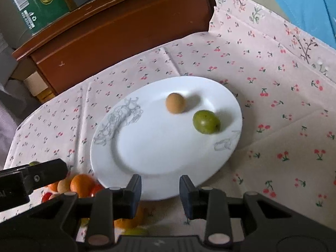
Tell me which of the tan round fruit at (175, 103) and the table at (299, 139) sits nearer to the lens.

the table

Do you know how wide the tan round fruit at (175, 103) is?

2.8 centimeters

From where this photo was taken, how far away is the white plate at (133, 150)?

25.8 centimeters

